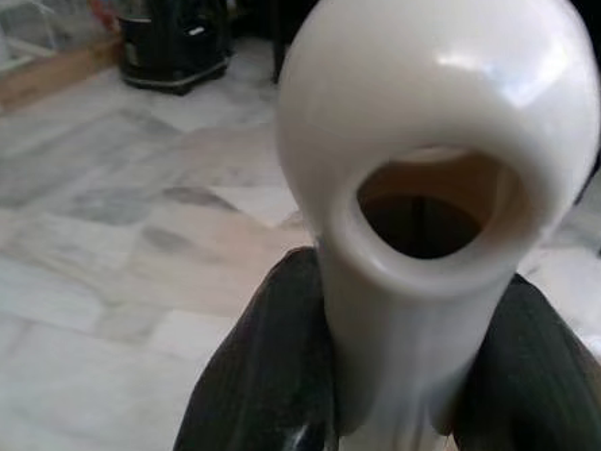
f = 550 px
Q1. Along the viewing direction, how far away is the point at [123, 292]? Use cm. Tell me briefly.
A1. Approximately 113.2 cm.

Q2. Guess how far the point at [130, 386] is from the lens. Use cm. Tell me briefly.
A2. 97.5 cm from the camera.

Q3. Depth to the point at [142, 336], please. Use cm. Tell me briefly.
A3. About 104.8 cm.

